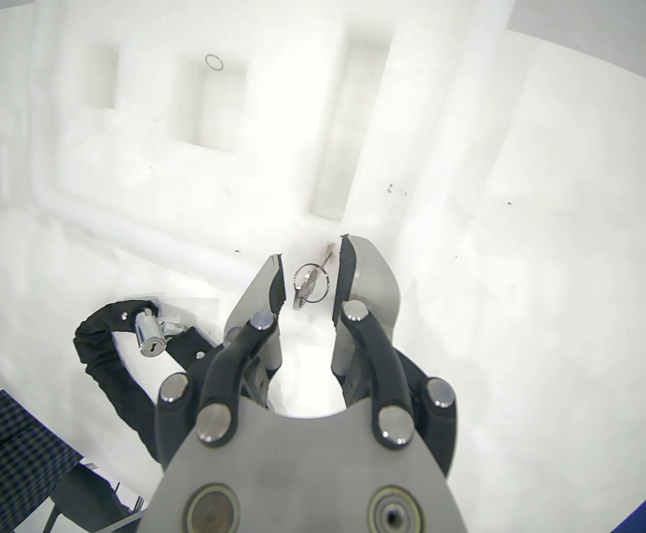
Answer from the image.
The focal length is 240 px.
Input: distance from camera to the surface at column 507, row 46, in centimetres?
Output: 12.8 cm.
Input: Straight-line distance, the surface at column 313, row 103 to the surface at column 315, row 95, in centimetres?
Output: 0.4 cm.
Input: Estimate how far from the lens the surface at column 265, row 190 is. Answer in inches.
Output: 6.0 in.
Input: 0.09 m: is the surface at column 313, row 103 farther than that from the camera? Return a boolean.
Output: True
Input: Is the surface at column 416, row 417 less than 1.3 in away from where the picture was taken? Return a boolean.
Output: False
